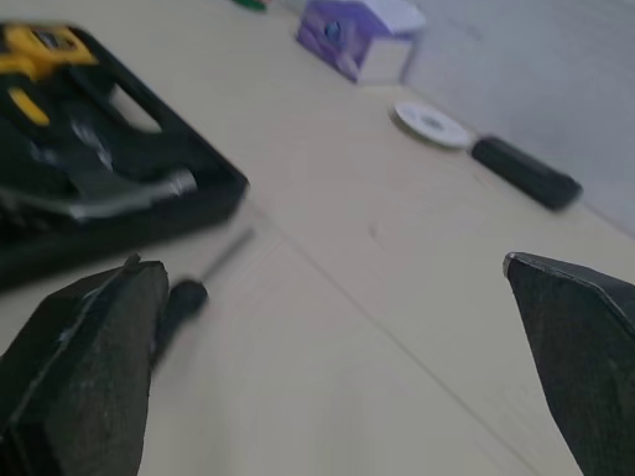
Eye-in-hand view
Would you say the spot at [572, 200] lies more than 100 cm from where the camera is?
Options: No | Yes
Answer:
No
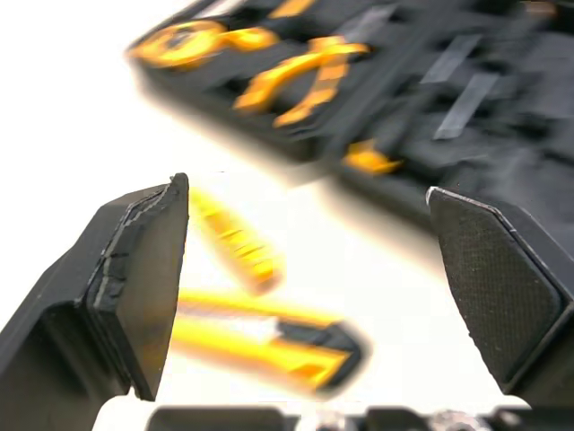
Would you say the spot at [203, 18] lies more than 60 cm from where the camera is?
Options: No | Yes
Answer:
No
